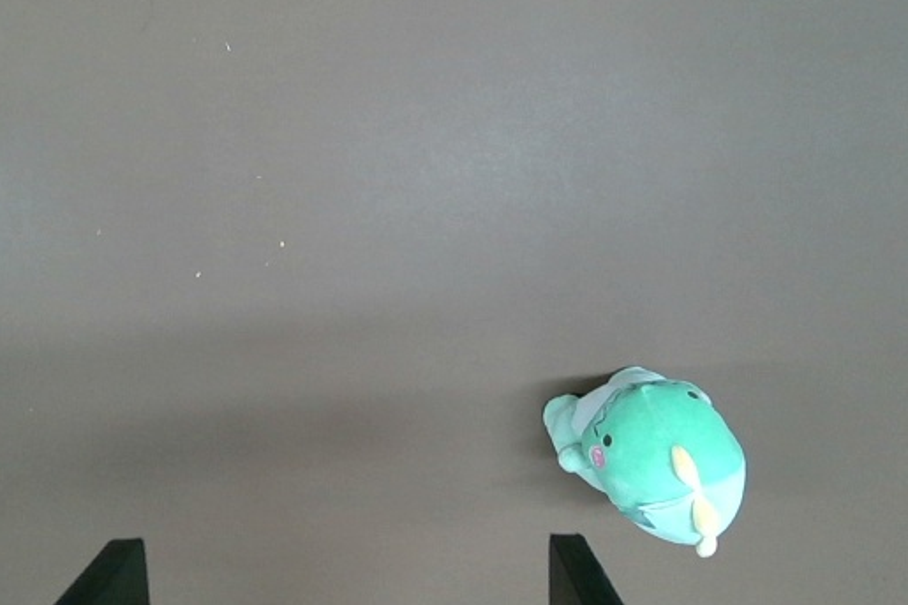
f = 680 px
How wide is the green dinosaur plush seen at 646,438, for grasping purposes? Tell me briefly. About 10.0 centimetres across.
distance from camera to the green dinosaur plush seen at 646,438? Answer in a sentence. The green dinosaur plush seen at 646,438 sits about 45.3 centimetres away.
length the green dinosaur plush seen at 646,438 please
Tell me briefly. Estimated 14.1 centimetres.
